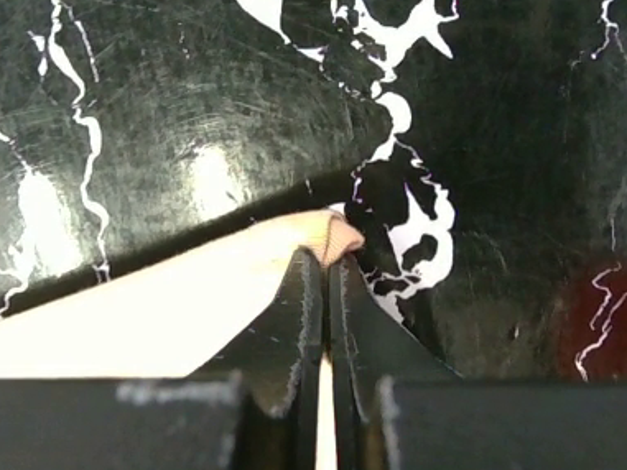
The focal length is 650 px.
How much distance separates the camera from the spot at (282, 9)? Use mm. 146 mm
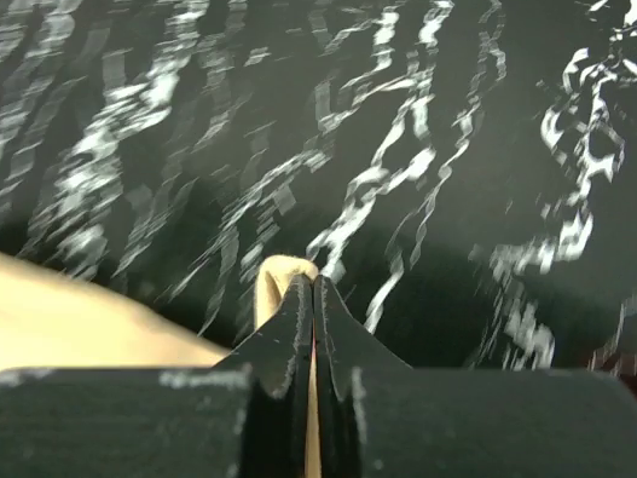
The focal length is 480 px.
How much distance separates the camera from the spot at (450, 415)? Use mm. 32 mm
